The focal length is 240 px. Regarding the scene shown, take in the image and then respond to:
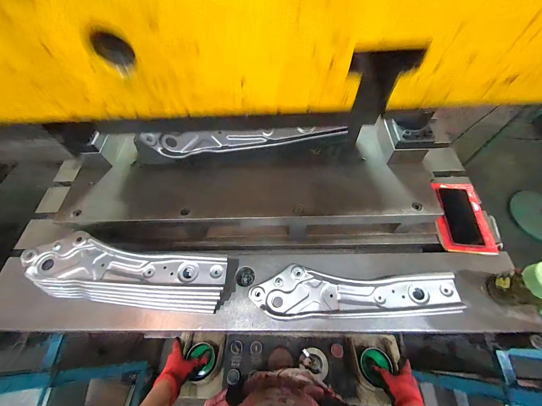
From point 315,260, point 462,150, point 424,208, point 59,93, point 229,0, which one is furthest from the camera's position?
point 462,150

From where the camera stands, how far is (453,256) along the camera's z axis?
1.861 feet

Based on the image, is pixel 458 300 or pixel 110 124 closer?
pixel 458 300

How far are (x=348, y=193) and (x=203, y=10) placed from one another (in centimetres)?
45.6

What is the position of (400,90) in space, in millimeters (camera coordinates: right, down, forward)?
(81, -70, 146)

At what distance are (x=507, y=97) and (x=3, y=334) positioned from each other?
3.243 ft

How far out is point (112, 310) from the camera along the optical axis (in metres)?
0.779

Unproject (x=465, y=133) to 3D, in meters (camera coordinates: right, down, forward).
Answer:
(1.385, -0.497, 1.675)

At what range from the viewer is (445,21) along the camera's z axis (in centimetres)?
11.5

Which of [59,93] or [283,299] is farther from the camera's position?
[283,299]

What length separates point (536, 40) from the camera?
122 mm

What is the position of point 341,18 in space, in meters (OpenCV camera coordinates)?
(0.034, -0.089, 0.114)

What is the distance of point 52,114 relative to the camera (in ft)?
0.531

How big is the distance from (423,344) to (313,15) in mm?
1669

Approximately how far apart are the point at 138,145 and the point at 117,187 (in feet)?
0.375

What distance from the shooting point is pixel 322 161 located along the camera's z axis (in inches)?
20.69

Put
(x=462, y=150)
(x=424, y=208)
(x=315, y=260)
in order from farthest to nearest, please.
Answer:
(x=462, y=150), (x=315, y=260), (x=424, y=208)

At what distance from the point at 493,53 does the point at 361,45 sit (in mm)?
72

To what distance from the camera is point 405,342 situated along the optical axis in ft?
4.407

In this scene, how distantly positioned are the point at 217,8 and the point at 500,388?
108.7 cm

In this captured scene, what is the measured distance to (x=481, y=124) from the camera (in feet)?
5.236

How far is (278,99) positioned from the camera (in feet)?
0.501

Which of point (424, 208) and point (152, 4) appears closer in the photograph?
point (152, 4)
